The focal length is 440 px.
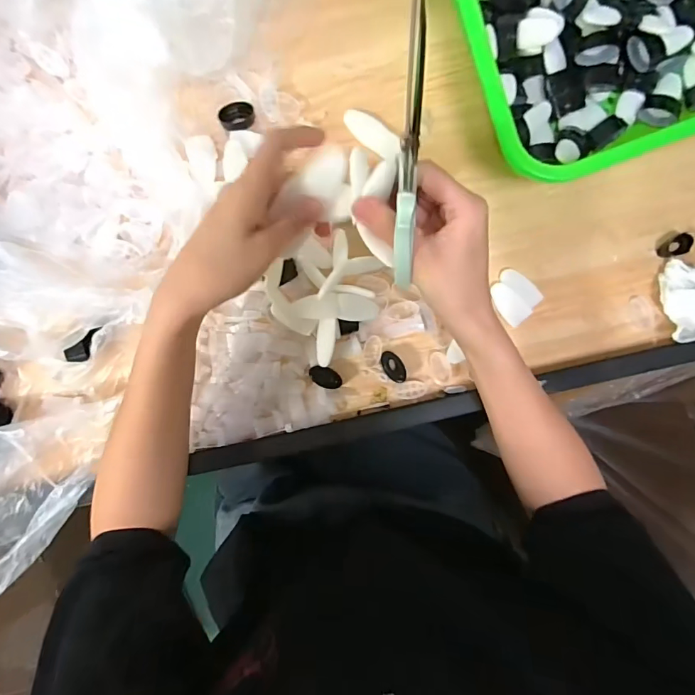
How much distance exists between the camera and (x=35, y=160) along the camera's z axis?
1.330 ft

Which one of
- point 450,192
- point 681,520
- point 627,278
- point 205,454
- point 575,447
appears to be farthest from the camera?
point 681,520

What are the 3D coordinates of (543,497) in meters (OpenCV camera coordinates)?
(0.166, 0.127, 0.373)

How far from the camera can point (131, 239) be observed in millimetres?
419

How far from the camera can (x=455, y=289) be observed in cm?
31.4

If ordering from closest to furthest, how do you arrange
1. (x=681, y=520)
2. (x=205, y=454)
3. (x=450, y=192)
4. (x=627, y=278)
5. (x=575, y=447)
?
(x=450, y=192)
(x=575, y=447)
(x=205, y=454)
(x=627, y=278)
(x=681, y=520)

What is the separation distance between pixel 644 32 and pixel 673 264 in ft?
0.671

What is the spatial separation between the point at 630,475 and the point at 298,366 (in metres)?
0.581

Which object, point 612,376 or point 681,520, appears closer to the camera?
point 612,376

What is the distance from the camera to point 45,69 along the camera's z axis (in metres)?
0.415

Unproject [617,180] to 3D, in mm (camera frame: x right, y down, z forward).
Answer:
(269, -164, 466)

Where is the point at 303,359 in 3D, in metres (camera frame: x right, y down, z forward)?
(-0.043, 0.013, 0.429)

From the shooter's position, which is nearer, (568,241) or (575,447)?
(575,447)

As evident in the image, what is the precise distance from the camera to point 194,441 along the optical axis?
0.413 meters

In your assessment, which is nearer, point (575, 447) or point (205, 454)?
point (575, 447)

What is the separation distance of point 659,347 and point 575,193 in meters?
0.172

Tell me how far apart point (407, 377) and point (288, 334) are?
0.411ft

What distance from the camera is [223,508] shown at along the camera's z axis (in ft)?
1.711

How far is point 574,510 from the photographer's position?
358 millimetres

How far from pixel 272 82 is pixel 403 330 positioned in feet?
0.903

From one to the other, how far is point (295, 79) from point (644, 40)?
1.042 ft

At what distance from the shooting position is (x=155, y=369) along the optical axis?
0.295m

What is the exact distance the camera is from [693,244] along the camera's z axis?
470 millimetres
